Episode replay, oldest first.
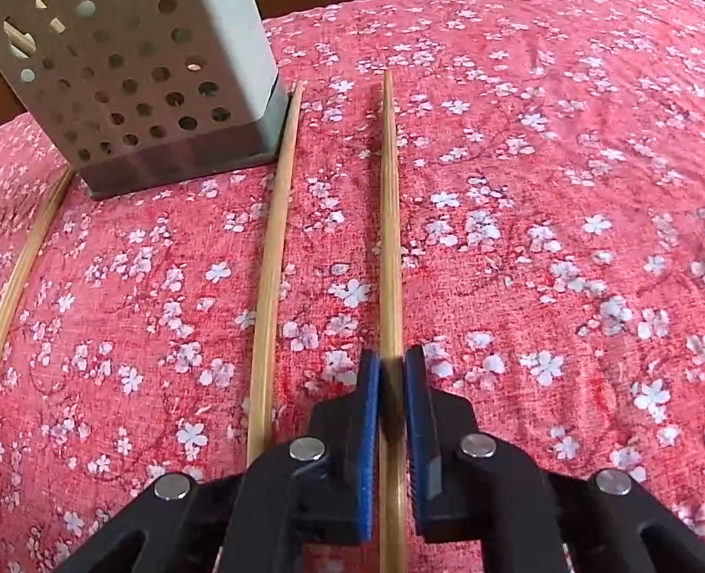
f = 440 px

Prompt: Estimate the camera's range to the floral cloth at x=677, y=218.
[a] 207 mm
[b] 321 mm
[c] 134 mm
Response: c

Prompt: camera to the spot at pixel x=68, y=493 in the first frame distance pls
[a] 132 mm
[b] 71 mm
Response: a

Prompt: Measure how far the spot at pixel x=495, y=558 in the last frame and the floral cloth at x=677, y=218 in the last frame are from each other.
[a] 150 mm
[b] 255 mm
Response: a

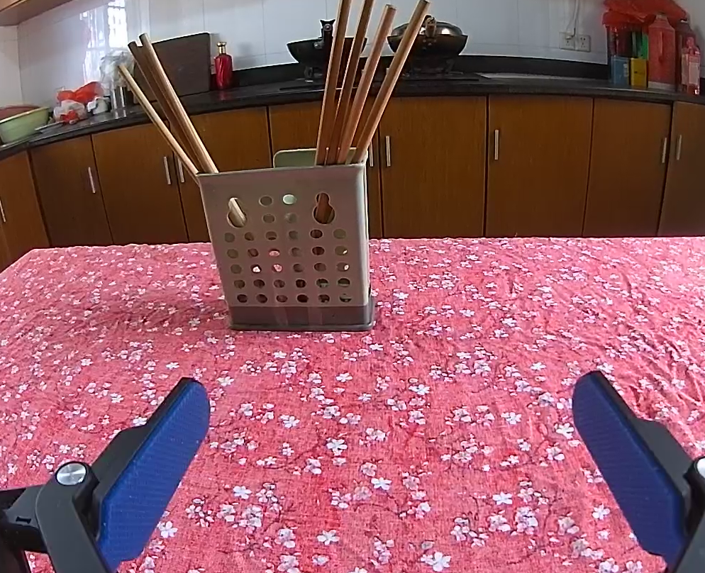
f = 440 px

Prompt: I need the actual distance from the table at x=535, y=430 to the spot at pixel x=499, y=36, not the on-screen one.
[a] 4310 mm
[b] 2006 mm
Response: b

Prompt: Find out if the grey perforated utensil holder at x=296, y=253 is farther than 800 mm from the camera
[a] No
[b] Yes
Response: a

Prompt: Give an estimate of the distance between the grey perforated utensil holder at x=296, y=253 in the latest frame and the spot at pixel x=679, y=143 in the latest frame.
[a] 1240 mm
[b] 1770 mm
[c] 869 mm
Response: b

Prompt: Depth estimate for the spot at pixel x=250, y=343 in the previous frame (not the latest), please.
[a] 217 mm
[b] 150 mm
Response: b

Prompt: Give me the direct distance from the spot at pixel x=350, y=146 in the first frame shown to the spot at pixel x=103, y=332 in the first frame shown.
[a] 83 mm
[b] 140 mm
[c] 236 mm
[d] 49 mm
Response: b

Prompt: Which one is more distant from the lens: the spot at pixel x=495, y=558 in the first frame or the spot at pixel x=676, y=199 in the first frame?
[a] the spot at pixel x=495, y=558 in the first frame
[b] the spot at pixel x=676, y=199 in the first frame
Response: b

